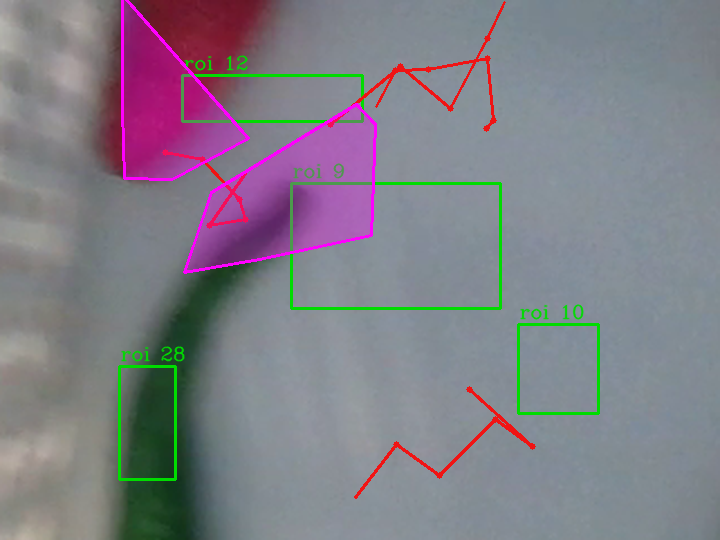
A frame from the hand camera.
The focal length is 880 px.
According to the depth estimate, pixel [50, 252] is 23.5 cm from the camera.
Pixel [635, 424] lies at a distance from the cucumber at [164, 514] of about 13.5 cm.
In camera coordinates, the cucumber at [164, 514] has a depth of 23.7 cm.
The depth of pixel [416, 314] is 25.7 cm.
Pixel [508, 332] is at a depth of 25.5 cm.
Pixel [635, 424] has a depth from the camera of 25.1 cm.
